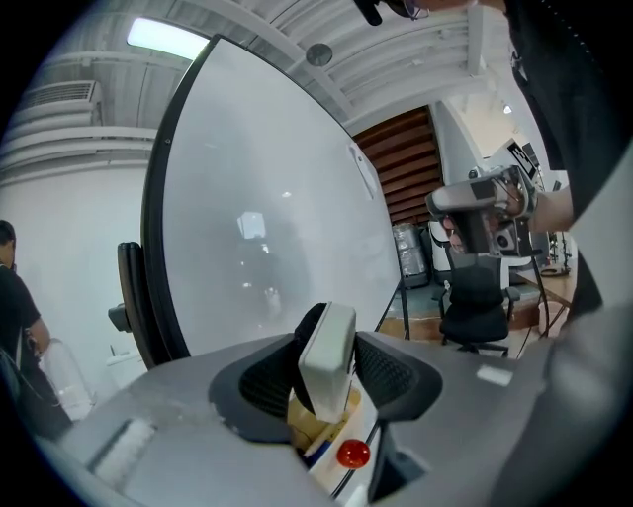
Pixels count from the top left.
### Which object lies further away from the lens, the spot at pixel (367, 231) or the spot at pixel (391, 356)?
The spot at pixel (367, 231).

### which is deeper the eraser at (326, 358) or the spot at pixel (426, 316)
The spot at pixel (426, 316).

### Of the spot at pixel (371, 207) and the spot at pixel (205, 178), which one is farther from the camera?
The spot at pixel (371, 207).

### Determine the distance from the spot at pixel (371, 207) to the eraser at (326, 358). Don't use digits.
Seventy-three centimetres.

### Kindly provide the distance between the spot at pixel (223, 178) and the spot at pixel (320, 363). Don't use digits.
Twenty-one centimetres.

